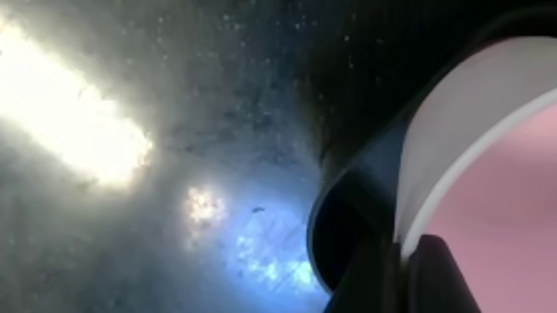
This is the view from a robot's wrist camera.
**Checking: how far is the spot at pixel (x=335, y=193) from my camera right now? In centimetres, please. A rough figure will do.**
Roughly 19cm from the viewpoint.

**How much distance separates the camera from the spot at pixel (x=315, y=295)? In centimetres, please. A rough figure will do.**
Roughly 20cm from the viewpoint.

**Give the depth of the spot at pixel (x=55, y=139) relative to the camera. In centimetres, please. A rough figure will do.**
The spot at pixel (x=55, y=139) sits about 18cm away.

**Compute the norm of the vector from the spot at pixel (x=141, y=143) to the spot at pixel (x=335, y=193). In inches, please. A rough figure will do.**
Around 2in, point to point.

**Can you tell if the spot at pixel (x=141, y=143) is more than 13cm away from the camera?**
Yes

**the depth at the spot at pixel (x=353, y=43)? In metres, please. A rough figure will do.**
That's 0.17m.

